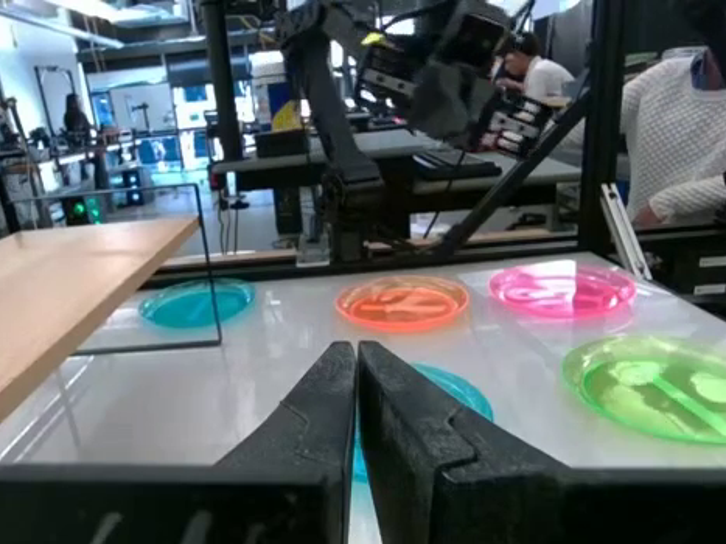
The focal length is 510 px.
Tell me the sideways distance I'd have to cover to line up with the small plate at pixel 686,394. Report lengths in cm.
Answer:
Close to 28.4 centimetres to the right.
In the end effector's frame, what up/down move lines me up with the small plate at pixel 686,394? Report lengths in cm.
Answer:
Shift 15.8 centimetres down.
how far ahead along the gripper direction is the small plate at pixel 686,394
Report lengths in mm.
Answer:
241 millimetres along the approach axis.
